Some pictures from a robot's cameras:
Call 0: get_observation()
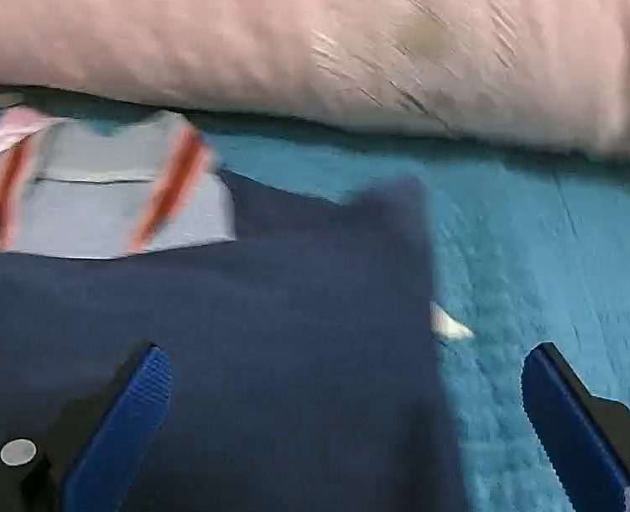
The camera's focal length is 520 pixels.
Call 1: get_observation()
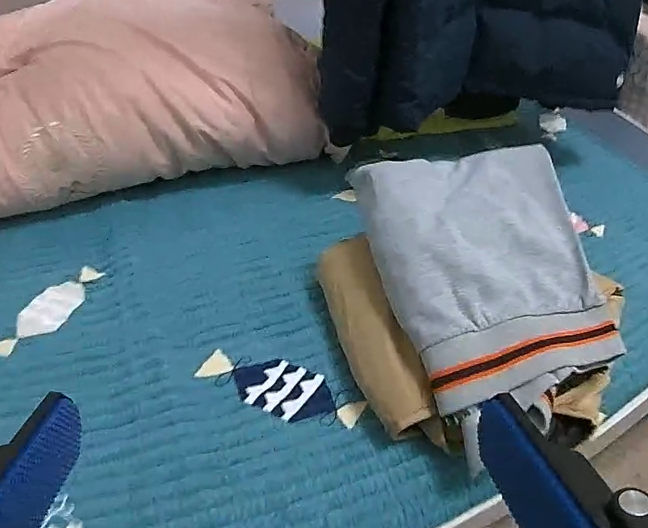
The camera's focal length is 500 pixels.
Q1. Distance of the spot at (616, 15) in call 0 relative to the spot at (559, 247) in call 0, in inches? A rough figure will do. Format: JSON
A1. {"estimate_in": 6}

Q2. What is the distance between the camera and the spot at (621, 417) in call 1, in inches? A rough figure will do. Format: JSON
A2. {"estimate_in": 19}

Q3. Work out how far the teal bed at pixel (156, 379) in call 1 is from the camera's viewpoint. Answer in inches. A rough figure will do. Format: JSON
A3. {"estimate_in": 18}

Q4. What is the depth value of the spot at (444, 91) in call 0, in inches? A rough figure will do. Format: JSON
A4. {"estimate_in": 11}

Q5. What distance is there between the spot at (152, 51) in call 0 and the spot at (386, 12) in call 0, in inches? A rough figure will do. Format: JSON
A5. {"estimate_in": 6}

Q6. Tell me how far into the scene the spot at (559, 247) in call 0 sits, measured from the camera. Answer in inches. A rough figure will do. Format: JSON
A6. {"estimate_in": 12}

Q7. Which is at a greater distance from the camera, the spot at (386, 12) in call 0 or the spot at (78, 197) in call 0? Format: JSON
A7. {"estimate": "spot at (78, 197) in call 0"}

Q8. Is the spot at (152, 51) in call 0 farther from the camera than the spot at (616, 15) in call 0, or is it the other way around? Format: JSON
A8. {"estimate": "spot at (152, 51) in call 0"}

